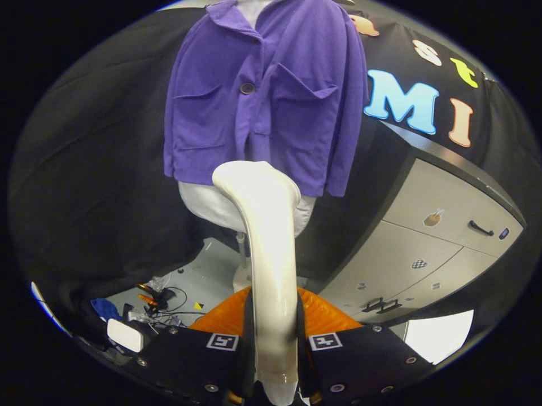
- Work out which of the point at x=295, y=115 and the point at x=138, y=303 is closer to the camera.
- the point at x=295, y=115
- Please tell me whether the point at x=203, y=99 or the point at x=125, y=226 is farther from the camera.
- the point at x=125, y=226
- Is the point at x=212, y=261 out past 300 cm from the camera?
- no
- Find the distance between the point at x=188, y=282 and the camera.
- 104.6 cm
